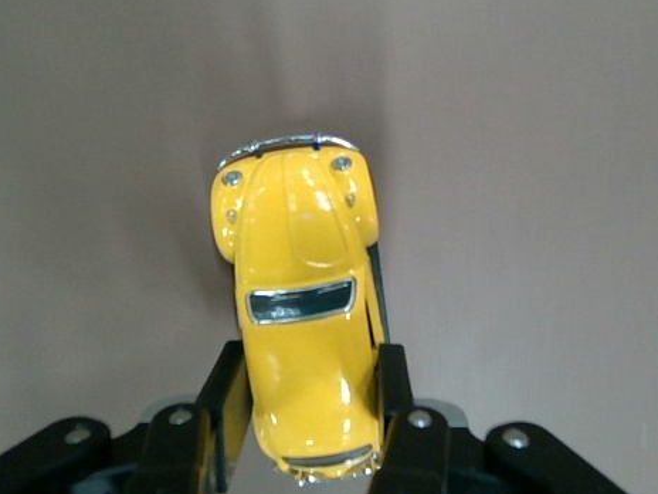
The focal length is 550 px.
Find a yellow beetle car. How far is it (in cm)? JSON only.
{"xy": [295, 216], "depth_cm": 14.3}
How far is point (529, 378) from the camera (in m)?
0.187
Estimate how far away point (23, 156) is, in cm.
15.9
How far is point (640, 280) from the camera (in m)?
0.184
